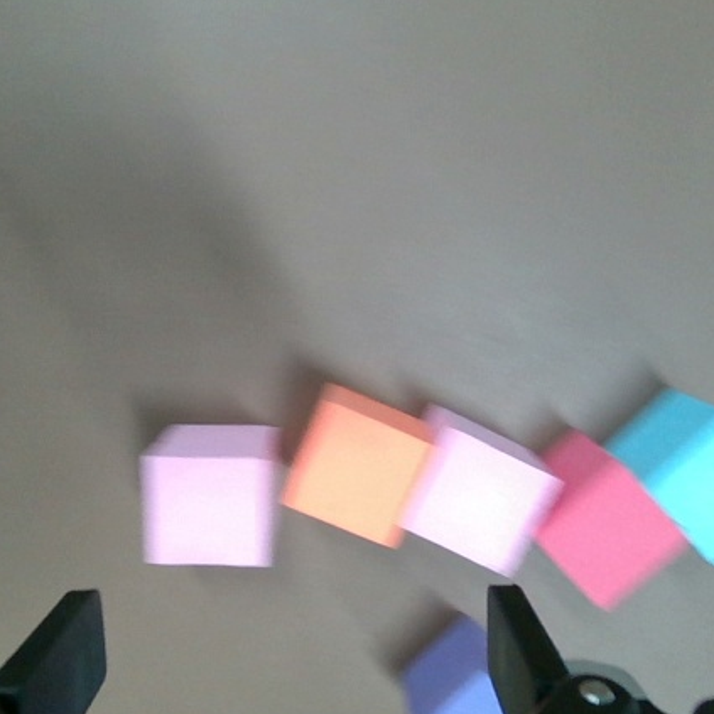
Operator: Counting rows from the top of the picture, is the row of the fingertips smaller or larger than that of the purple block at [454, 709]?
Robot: smaller
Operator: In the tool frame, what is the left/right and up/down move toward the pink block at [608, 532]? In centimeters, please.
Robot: 15.4cm to the right, 5.3cm down
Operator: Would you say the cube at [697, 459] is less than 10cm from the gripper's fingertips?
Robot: no
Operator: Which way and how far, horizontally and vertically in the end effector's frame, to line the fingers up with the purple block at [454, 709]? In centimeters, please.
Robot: 7.5cm to the right, 15.5cm down
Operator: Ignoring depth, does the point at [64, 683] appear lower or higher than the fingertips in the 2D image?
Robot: lower
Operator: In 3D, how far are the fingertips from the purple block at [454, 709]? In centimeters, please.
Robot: 24.6cm
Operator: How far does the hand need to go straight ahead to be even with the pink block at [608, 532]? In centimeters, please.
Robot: 17.2cm
